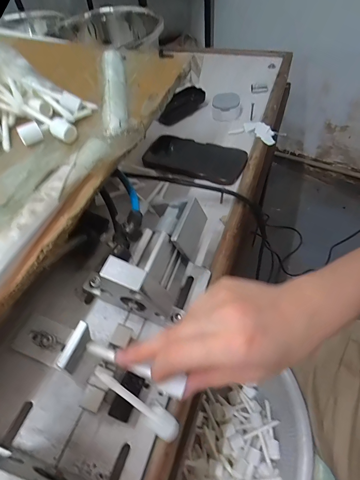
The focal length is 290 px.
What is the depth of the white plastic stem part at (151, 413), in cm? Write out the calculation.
Opposite edges: (99, 366), (174, 439)
True span ≈ 8.7 cm
Span in the image = √((174 - 99)² + (439 - 366)²) = 105 px
Depth = focal length · true span / span in the image = 290 · 8.7 / 105 = 24.0 cm
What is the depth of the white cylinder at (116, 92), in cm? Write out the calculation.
Opposite edges: (113, 48), (113, 136)
True span ≈ 10.3 cm
Span in the image = 136 - 48 = 88 px
Depth = focal length · true span / span in the image = 290 · 10.3 / 88 = 33.9 cm
